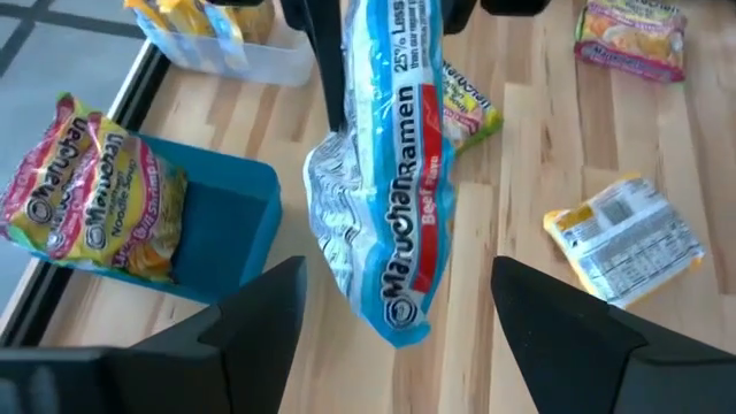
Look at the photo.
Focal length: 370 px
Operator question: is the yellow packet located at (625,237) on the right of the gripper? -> yep
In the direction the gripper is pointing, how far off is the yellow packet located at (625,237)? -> approx. 8.7 inches
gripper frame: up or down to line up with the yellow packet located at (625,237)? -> down
